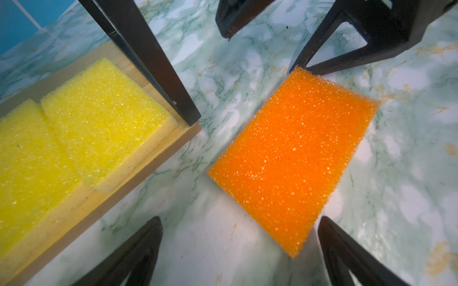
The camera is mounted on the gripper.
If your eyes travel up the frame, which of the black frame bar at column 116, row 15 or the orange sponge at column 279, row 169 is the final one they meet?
the black frame bar
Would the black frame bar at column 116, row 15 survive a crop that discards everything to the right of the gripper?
yes
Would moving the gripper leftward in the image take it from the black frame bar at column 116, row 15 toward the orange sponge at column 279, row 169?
no
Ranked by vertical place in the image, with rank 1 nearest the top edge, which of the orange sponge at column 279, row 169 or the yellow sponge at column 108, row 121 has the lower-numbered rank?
the yellow sponge
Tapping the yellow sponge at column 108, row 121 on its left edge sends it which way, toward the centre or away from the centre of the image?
toward the centre
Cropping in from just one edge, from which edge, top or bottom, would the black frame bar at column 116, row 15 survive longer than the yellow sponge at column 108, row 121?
bottom
